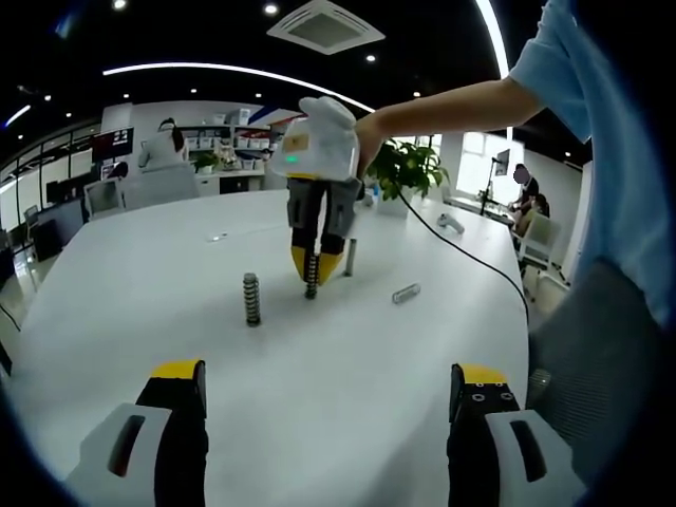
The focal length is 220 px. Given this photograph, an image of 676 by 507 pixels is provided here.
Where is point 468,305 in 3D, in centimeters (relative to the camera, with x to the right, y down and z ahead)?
(21.2, 6.8, 29.7)

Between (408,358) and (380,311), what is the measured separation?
0.266 feet

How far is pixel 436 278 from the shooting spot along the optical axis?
37.4cm

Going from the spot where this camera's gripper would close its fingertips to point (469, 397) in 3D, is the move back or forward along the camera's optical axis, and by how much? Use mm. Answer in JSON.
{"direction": "back", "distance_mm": 49}

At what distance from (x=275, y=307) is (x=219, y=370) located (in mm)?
107

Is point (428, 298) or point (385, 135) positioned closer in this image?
point (385, 135)

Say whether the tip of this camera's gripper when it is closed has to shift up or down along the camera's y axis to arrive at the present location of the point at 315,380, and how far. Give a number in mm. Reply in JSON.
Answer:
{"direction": "down", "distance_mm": 42}

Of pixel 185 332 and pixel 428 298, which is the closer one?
pixel 185 332

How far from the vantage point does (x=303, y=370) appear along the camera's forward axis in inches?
7.03

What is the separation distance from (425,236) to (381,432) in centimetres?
60.0

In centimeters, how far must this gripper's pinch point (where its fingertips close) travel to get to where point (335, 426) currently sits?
6.3

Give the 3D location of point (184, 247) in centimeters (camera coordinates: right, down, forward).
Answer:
(-29.9, -2.9, 37.6)

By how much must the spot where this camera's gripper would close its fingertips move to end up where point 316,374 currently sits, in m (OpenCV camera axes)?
(-0.018, 0.039, 0.060)

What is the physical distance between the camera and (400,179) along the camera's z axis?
29.86 inches

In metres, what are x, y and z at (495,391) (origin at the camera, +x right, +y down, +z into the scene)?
(0.071, 0.056, 0.065)

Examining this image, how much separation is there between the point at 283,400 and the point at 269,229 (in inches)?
17.06

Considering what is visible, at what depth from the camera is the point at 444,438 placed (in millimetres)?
115

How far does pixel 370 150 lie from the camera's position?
0.22 metres

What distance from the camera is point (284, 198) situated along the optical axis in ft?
3.15

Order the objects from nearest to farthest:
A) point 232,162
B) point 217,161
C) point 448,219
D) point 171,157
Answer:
1. point 448,219
2. point 171,157
3. point 217,161
4. point 232,162

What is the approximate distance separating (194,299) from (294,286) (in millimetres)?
137

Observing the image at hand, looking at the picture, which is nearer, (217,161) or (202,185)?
(202,185)

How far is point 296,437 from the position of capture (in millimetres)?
118

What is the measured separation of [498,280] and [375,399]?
1.362 feet

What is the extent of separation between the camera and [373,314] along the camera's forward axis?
265mm

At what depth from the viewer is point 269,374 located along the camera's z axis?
16.8 centimetres

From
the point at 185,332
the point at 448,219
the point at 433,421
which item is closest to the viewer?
the point at 433,421
